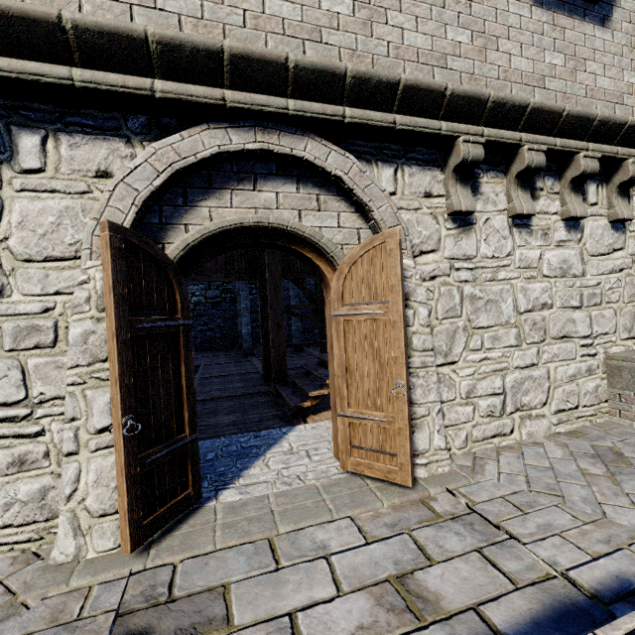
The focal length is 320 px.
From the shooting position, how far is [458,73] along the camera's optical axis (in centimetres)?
366

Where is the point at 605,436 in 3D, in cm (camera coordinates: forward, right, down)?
(439, 399, 164)

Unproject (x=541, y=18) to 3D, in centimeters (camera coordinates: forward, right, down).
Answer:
(403, 284, -379)

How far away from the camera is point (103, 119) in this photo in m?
2.94

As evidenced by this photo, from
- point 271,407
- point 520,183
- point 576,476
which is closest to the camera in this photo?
point 576,476

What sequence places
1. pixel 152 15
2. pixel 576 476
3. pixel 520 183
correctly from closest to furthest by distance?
1. pixel 152 15
2. pixel 576 476
3. pixel 520 183

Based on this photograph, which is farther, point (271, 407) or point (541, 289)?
point (271, 407)

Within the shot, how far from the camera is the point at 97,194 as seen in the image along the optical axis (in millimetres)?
2930

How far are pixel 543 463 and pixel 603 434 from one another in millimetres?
1492

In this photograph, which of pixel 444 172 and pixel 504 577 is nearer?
pixel 504 577

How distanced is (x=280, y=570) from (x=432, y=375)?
7.87ft

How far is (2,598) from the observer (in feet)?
7.57

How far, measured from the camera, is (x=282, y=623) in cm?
202

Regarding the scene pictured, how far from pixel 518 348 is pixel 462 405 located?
3.86 feet

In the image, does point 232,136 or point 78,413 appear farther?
point 232,136

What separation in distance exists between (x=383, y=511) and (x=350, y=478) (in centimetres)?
59

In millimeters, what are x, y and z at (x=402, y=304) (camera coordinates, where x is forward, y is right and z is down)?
(3205, 856, -135)

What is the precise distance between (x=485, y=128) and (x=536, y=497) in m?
4.15

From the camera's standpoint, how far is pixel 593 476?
136 inches

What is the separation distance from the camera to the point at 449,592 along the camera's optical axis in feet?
7.15

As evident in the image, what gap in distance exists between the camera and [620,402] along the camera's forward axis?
188 inches

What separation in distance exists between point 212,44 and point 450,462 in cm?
489

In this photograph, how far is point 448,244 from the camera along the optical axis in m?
4.07
